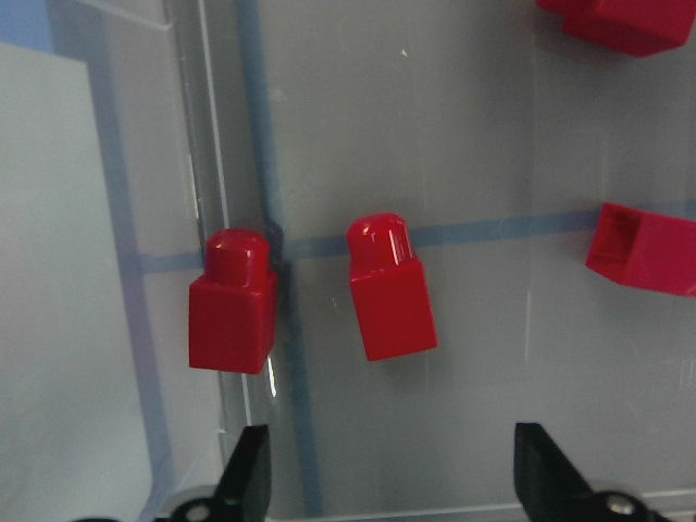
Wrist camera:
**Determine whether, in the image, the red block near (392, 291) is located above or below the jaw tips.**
above

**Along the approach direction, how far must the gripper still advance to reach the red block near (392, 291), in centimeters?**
roughly 4.9 centimeters

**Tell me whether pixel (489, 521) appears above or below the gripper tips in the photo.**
below

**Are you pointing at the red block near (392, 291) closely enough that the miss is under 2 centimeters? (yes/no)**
no

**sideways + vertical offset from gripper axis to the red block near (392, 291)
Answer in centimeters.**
right 0.4 centimeters and up 4.0 centimeters

